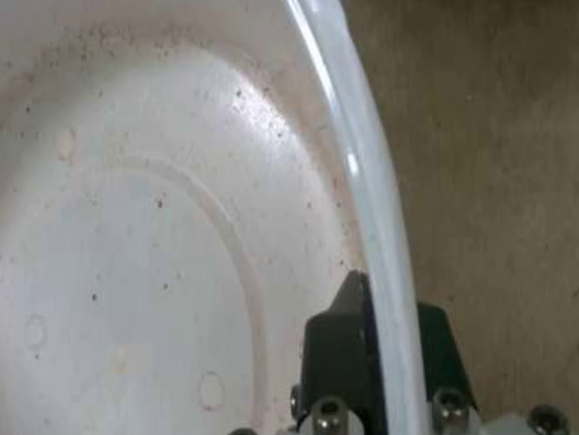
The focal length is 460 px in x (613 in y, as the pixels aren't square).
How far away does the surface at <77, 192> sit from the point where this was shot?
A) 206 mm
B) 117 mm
A
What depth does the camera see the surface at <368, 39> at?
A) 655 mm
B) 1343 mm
A
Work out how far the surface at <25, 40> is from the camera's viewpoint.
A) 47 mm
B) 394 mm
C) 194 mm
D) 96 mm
C
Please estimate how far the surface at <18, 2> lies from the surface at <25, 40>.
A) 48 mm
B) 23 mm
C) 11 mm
C
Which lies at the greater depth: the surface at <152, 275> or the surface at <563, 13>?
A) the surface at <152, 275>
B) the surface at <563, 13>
B
